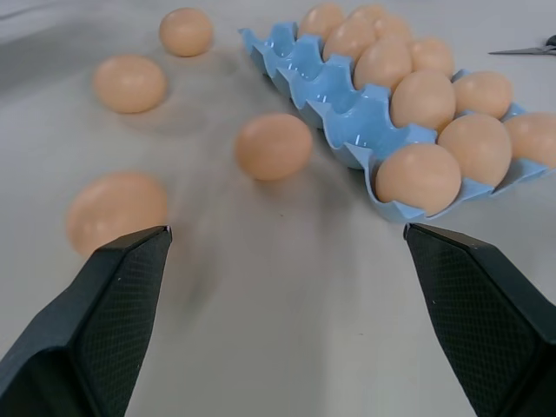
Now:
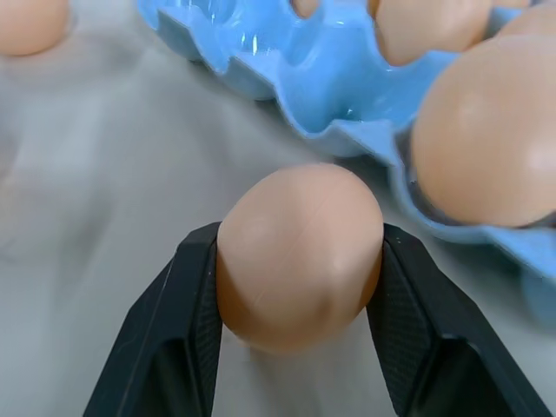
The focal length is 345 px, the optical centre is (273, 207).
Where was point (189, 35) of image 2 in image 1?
[264, 57]
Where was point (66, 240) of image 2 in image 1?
[180, 132]
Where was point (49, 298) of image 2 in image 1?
[168, 150]
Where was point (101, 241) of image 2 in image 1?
[194, 137]
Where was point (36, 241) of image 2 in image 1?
[167, 130]
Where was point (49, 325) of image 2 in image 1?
[166, 158]
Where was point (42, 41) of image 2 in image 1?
[192, 48]
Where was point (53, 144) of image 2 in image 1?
[184, 96]
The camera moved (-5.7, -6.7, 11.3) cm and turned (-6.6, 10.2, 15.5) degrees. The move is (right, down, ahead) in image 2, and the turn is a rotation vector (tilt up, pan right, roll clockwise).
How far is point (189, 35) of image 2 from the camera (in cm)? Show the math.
Match in image 1: (264, 57)
Lens distortion: small
Without the rotation = (264, 57) rotated by (6.6, -10.2, -15.5) degrees = (150, 19)
Shift in x = 150 - 189 = -39 px
Pixels from centre = 150 - 273 = -123 px
Depth = (focal length · move right - pixels from centre · move ahead) / shift = (345 · (-5.7) - (-123) · 11.3) / (-39) = (-1966.5 - (-1389.9)) / (-39) = -576.6 / (-39) = 14.8 cm
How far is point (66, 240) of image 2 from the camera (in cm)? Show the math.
Match in image 1: (180, 132)
Lens distortion: small
Without the rotation = (180, 132) rotated by (6.6, -10.2, -15.5) degrees = (82, 122)
Shift in y = 122 - 240 = -118 px
Pixels from centre = 122 - 207 = -85 px
Depth = (focal length · move down - pixels from centre · move ahead) / shift = (345 · (-6.7) - (-85) · 11.3) / (-118) = (-2311.5 - (-960.5)) / (-118) = -1351 / (-118) = 11.4 cm
